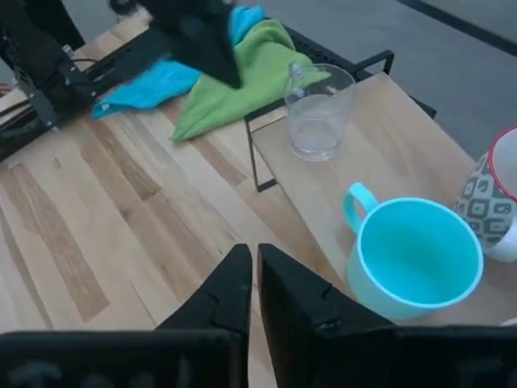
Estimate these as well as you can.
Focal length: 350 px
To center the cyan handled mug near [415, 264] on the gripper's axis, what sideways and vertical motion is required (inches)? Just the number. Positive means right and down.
[+6.5, +4.4]
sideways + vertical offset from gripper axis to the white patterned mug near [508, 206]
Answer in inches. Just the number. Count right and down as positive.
[+8.1, +1.6]
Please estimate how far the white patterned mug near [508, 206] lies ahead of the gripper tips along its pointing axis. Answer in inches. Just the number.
5.7
